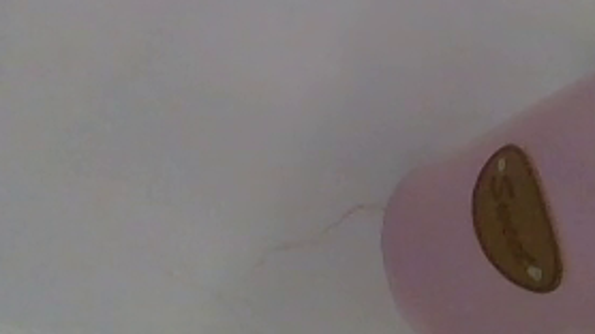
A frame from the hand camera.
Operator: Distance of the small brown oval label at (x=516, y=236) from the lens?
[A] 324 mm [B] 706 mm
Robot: A
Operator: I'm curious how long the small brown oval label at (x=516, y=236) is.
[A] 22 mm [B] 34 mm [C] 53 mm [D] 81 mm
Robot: C
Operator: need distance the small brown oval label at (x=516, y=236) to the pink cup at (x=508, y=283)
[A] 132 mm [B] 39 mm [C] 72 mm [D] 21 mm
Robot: D
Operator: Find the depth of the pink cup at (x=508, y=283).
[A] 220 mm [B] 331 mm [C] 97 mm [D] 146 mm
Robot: B
